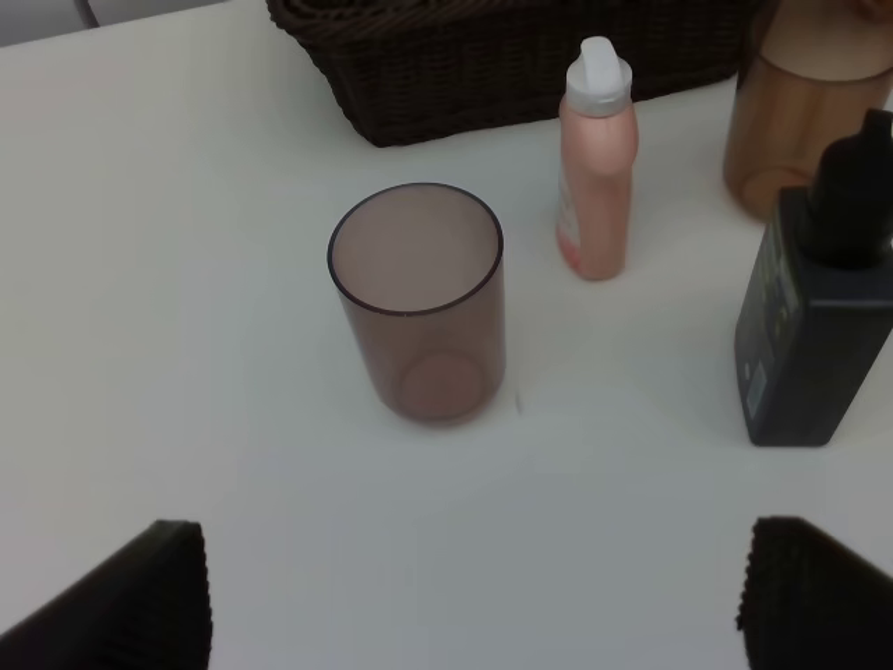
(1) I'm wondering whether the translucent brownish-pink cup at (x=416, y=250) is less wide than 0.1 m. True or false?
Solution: true
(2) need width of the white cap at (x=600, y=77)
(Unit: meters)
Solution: 0.027
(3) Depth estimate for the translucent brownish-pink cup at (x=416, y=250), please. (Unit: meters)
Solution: 0.382
